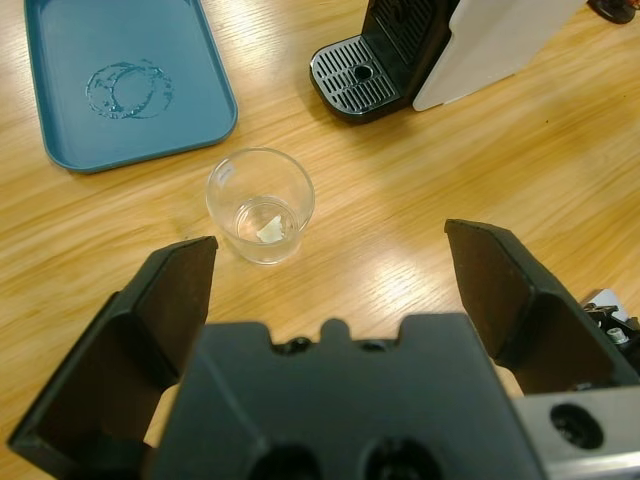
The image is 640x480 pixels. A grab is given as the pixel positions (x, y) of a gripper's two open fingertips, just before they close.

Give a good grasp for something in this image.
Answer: [[290, 208], [322, 208]]

